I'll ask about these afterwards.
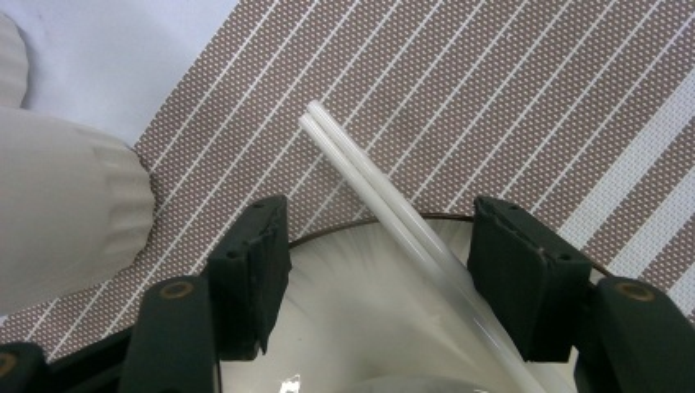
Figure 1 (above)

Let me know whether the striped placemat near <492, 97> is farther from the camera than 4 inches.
Yes
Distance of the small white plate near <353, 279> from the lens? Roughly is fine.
4 inches
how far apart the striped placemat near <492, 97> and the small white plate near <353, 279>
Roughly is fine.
3 inches
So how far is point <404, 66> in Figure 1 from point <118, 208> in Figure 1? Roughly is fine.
4 inches
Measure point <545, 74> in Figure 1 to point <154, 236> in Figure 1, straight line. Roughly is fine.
6 inches
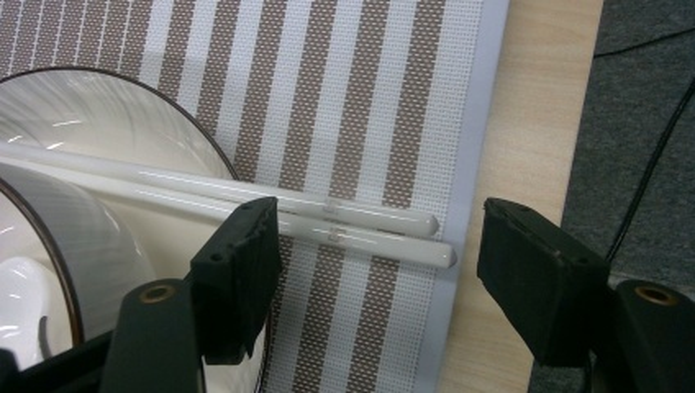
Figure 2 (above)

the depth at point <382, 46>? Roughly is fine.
6 inches
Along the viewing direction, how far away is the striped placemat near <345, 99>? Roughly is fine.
6 inches
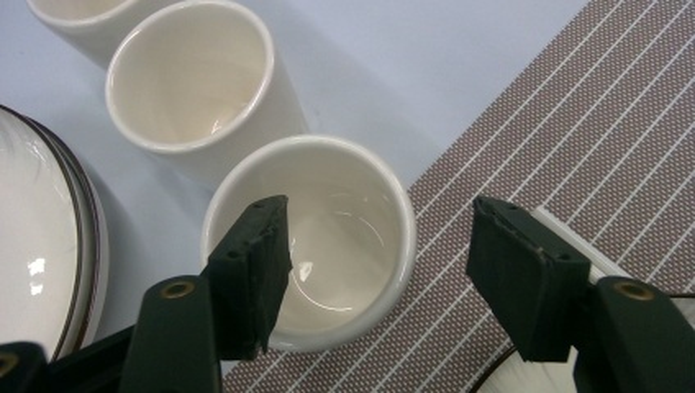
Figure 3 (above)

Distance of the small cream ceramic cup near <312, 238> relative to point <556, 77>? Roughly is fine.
6 inches
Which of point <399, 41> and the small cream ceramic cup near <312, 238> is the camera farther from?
Point <399, 41>
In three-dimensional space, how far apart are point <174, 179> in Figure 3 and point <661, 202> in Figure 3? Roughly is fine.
9 inches
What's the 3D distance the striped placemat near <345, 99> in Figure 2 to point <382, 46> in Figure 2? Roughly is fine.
1 inch
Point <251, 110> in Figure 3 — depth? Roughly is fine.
5 inches
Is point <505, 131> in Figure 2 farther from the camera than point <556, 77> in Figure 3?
No
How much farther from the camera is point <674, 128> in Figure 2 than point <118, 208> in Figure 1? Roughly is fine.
24 inches
